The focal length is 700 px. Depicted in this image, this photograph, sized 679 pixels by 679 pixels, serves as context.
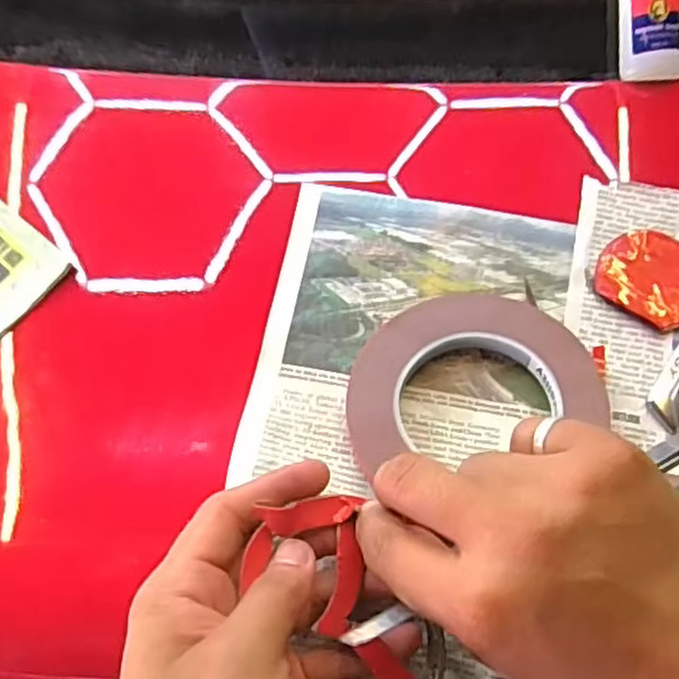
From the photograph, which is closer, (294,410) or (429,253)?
(294,410)

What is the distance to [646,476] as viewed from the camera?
0.221 metres

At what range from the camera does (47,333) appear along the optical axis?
1.262ft

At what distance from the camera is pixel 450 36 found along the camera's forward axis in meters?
0.462

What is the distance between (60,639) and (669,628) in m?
0.261

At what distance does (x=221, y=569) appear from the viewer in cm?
26.2

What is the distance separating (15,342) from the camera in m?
0.381

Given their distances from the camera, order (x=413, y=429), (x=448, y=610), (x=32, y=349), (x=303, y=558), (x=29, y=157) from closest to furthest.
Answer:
1. (x=448, y=610)
2. (x=303, y=558)
3. (x=413, y=429)
4. (x=32, y=349)
5. (x=29, y=157)

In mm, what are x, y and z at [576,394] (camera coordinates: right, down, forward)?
(117, 28, 335)

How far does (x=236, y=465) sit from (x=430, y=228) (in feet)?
0.556

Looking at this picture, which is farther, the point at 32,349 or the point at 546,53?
the point at 546,53

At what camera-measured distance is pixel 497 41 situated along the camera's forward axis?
0.461 metres

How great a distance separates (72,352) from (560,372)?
0.825 feet

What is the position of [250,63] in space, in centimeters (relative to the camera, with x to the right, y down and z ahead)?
(-5.1, -16.0, 46.2)

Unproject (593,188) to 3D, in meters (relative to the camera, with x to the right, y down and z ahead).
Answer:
(0.144, -0.082, 0.402)

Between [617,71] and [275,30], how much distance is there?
0.680 ft

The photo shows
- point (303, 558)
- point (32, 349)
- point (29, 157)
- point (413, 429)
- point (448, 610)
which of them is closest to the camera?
point (448, 610)

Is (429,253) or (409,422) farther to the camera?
(429,253)

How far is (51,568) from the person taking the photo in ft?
1.069

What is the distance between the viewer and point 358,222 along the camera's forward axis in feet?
1.313

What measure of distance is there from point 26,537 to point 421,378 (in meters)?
0.207

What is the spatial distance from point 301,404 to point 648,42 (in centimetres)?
29.5

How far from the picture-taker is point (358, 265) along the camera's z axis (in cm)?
39.0
